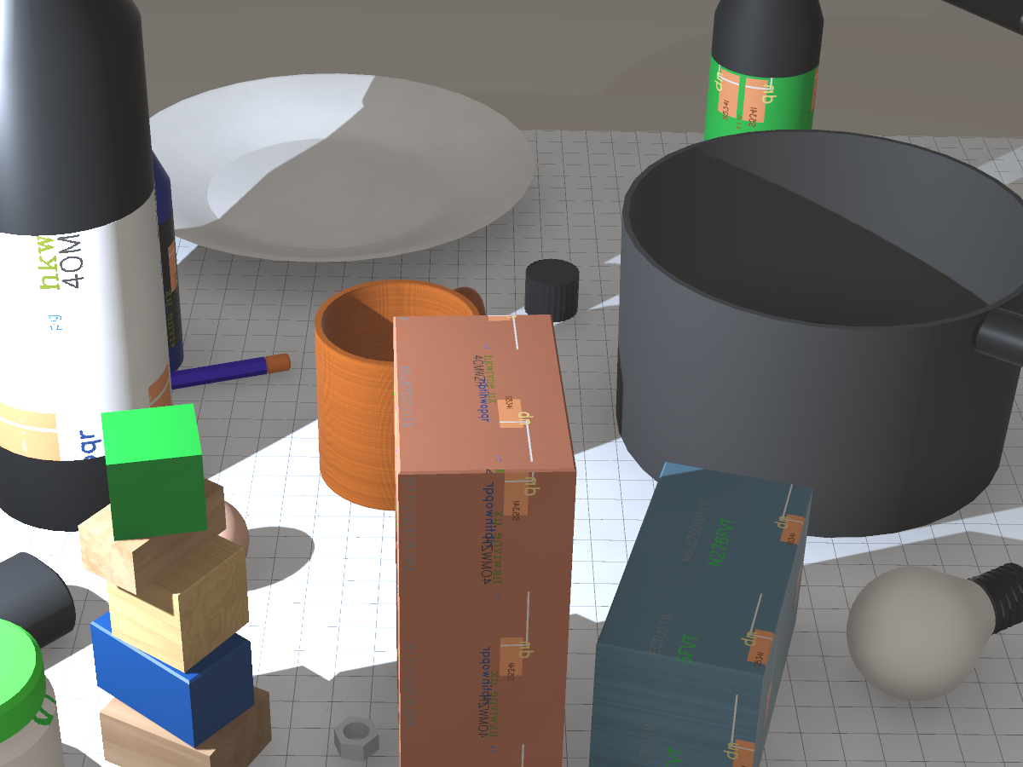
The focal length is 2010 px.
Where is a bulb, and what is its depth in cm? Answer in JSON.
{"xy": [929, 626], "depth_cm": 80.8}
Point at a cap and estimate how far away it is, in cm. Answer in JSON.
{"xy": [551, 289], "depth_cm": 108.1}
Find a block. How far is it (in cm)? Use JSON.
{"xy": [173, 689], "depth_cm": 76.1}
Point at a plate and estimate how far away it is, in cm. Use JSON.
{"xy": [337, 166], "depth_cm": 123.4}
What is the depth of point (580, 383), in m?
1.042
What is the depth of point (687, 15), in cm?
339.5
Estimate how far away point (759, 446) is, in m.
0.915
